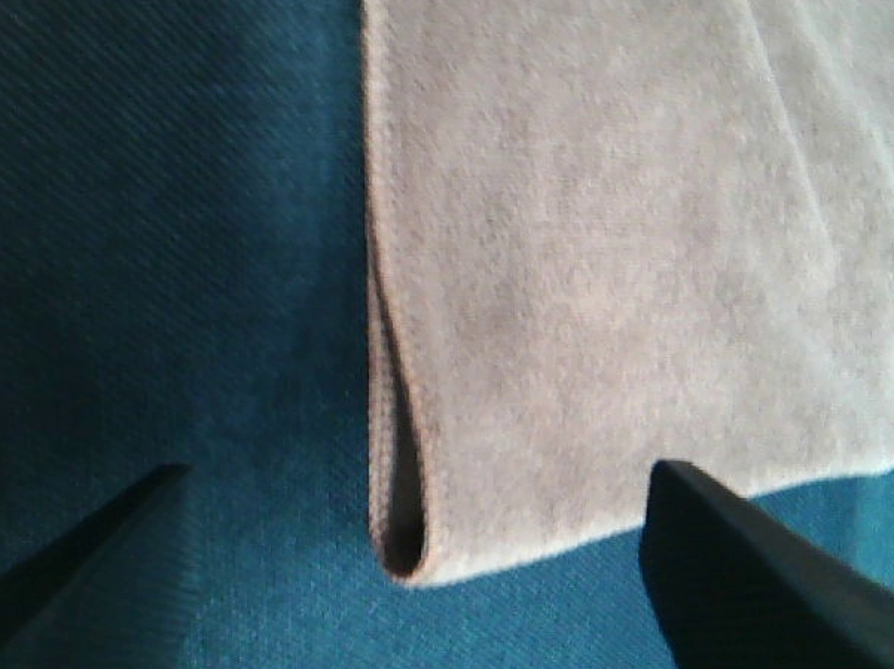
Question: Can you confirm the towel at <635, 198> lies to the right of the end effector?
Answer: yes

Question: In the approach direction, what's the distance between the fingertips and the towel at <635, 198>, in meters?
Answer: about 0.073m

